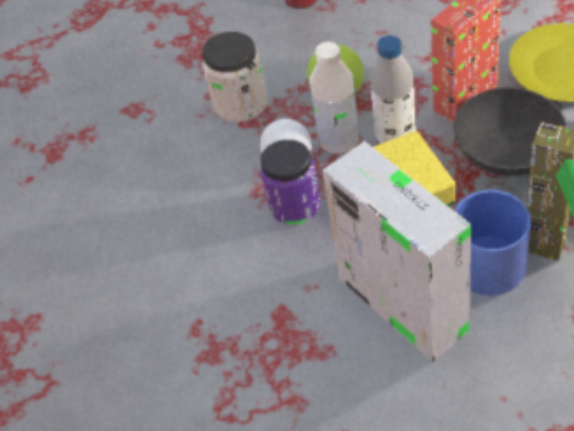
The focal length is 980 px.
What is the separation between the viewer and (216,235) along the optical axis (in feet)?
4.188

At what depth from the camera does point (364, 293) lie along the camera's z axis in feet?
3.821

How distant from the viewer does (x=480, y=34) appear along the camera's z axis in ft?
4.164

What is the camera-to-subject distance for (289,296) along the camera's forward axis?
1202mm

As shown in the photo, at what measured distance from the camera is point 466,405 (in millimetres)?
1076

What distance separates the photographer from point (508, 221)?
1.176m

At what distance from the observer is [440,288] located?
101.8 centimetres

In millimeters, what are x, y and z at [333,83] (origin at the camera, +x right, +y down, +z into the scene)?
(58, -167, 1247)

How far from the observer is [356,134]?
4.363 ft

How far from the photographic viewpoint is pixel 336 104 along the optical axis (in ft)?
4.159
